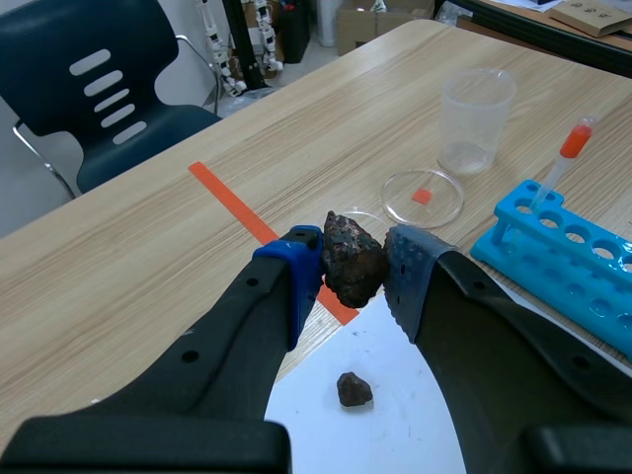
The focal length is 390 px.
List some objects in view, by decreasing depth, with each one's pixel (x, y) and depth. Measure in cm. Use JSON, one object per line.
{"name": "cardboard box", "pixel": [249, 15], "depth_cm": 195.1}
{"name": "dark blue chair", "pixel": [89, 70], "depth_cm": 95.9}
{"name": "clear petri dish", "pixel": [422, 198], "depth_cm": 44.3}
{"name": "clear petri dish", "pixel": [376, 226], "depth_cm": 42.5}
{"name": "clear plastic cup", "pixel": [476, 106], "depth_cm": 39.6}
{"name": "blue test tube rack", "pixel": [579, 268], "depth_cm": 34.8}
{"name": "white paper sheet", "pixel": [408, 428], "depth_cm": 29.4}

